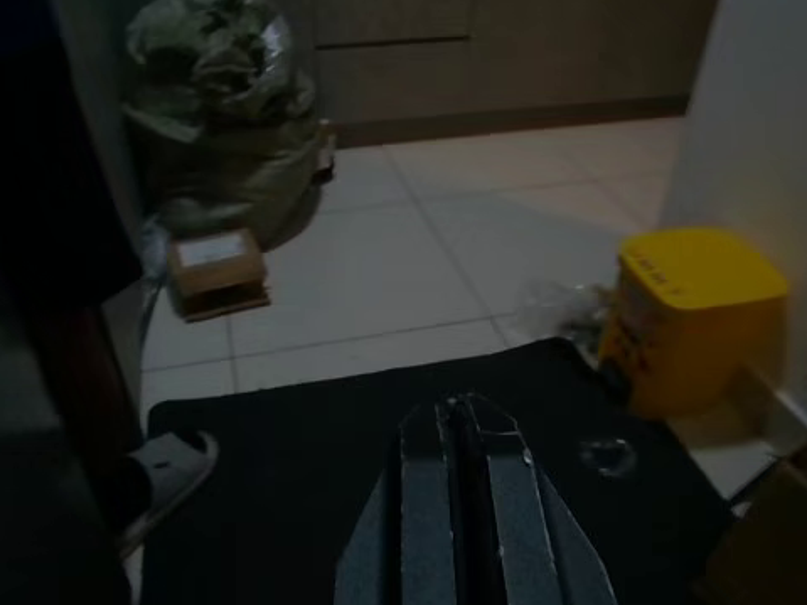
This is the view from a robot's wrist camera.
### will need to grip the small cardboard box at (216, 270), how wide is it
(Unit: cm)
20cm.

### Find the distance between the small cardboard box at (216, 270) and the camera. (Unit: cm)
150cm.

